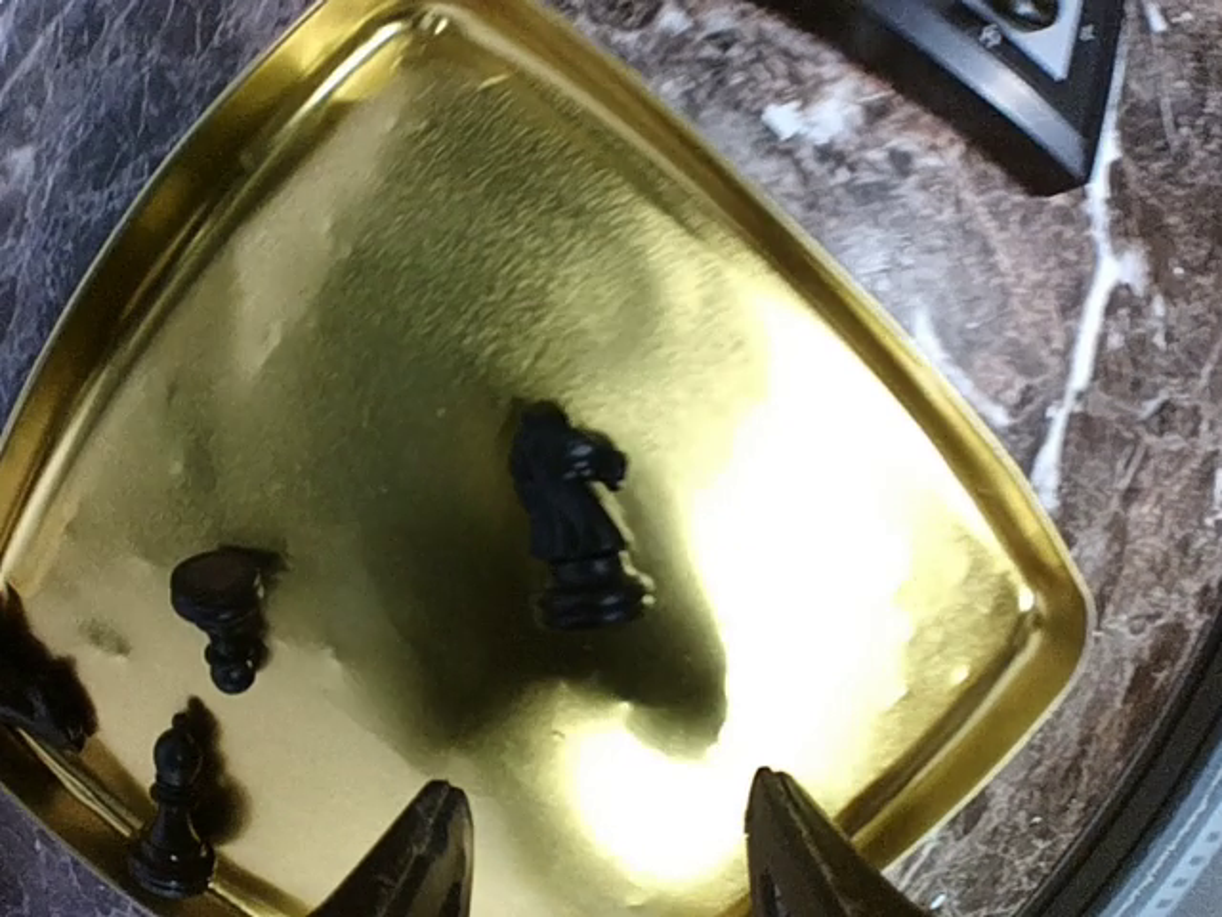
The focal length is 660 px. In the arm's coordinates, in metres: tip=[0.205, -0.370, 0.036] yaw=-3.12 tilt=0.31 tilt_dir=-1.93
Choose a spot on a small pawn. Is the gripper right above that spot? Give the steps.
Small pawn: at (218, 583)
Spot straight below the gripper: (598, 755)
Gap right in the picture ≈ -0.058 m
Gap up in the picture ≈ 0.037 m
Picture right, in the arm's axes = (cos(yaw), sin(yaw)) = (cos(-3.12), sin(-3.12)) = (-1.000, -0.022)
Picture up, in the arm's axes = (-sin(yaw), cos(yaw)) = (0.022, -1.000)
Move = gap right × picture right + gap up × picture up = -0.058 × (-1.000, -0.022) + 0.037 × (0.022, -1.000) = (0.059, -0.036) m
New position = tip + move = (0.205, -0.370) + (0.059, -0.036) = (0.264, -0.406) m
Distance to move = √(0.059² + (-0.036)²) = 0.069 m
Lined up (within 0.02 m)? 0.069 ≥ 0.02, so no
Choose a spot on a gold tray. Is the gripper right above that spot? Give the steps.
Gold tray: at (440, 220)
Spot straight below the gripper: (598, 755)
Gap right in the picture ≈ -0.022 m
Gap up in the picture ≈ 0.089 m
Picture right, in the arm's axes = (cos(yaw), sin(yaw)) = (cos(-3.12), sin(-3.12)) = (-1.000, -0.022)
Picture up, in the arm's axes = (-sin(yaw), cos(yaw)) = (0.022, -1.000)
Move = gap right × picture right + gap up × picture up = -0.022 × (-1.000, -0.022) + 0.089 × (0.022, -1.000) = (0.024, -0.089) m
New position = tip + move = (0.205, -0.370) + (0.024, -0.089) = (0.229, -0.459) m
Distance to move = √(0.024² + (-0.089)²) = 0.092 m
Lined up (within 0.02 m)? 0.092 ≥ 0.02, so no
